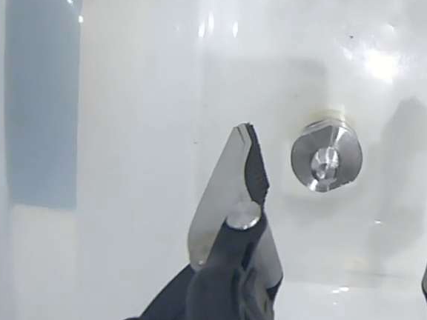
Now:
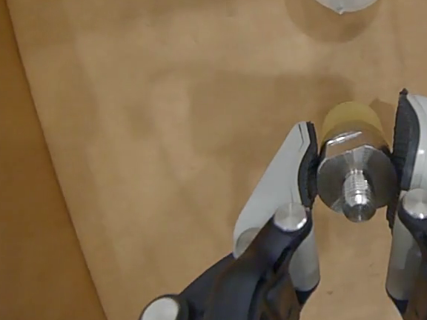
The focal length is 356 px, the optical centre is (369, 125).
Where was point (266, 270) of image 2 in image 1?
on the gripper
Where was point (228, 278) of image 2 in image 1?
on the gripper
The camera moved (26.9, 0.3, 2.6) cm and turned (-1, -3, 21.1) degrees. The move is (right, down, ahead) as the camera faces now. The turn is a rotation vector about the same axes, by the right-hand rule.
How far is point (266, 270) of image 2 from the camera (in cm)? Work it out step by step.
Same point in image 1: it moves with the camera, so can't triangulate
Depth by eye ~ 7.6 cm
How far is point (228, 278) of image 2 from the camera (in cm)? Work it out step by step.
Same point in image 1: it moves with the camera, so can't triangulate
Depth by eye ~ 7.2 cm
